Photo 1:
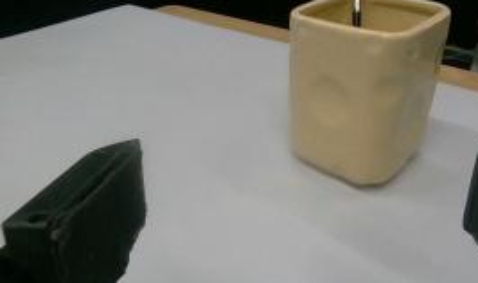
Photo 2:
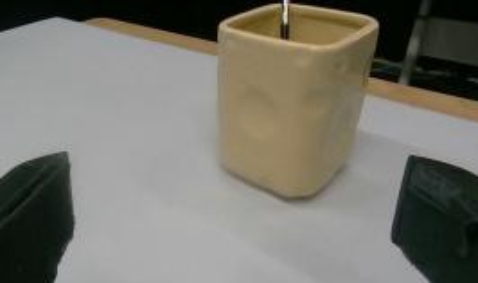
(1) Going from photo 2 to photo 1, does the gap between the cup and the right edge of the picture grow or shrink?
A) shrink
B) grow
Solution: A
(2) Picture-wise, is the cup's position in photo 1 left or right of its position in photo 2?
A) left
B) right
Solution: B
